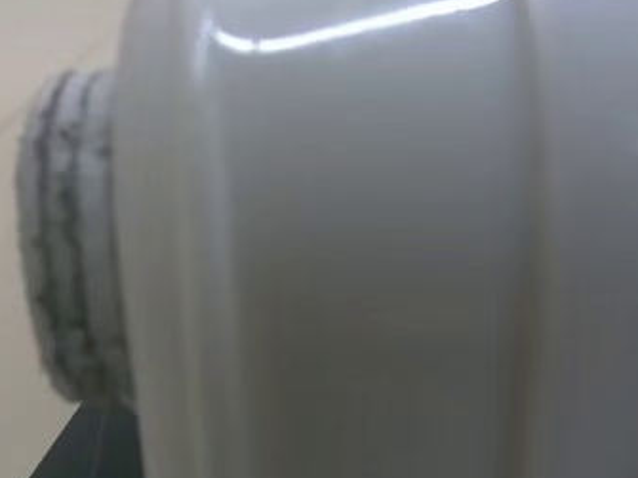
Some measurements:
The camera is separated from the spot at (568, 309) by 5cm.
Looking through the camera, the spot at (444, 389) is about 5cm away.
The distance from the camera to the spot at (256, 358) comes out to 5cm.
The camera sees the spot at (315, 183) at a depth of 5cm.
